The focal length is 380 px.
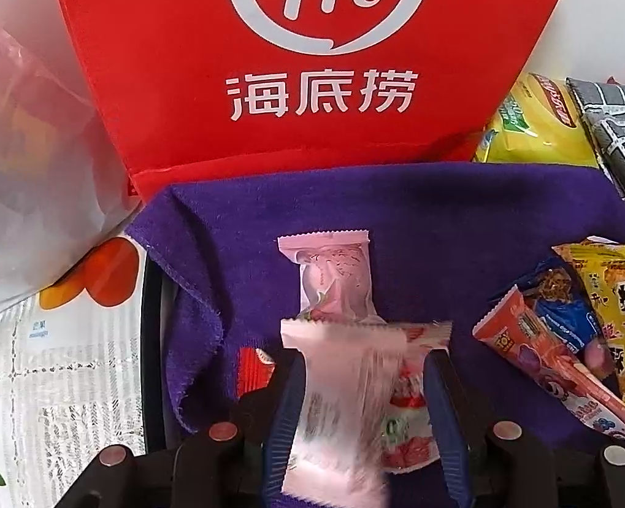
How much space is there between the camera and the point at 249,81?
0.164 m

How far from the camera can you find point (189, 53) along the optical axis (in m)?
0.143

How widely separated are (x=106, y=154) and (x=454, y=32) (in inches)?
8.50

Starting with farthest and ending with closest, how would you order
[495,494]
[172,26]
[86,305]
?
[86,305], [172,26], [495,494]

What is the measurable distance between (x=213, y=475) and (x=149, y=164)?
0.584 feet

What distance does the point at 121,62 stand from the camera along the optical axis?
0.137 m

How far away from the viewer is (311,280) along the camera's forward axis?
19.4 cm

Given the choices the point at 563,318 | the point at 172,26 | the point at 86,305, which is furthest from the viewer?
the point at 86,305

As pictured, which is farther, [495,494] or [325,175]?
[325,175]

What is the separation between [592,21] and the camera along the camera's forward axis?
245mm

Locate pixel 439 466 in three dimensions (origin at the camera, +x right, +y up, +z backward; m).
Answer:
(0.060, -0.105, -0.157)

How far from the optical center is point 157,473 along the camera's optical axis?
0.068 metres

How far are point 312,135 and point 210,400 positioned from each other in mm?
146

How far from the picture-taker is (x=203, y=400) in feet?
0.538

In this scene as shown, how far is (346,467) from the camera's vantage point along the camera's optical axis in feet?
0.424

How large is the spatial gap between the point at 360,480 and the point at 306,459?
0.077 ft

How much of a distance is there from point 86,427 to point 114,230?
5.20 inches

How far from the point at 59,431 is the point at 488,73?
1.027 feet

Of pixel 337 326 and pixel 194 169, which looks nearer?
pixel 337 326

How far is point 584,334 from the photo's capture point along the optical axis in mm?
167

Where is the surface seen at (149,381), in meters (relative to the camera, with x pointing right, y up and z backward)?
(-0.076, -0.057, -0.155)

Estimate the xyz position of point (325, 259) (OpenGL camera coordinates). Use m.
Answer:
(0.007, -0.003, -0.203)

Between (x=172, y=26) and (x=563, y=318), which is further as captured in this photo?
(x=563, y=318)
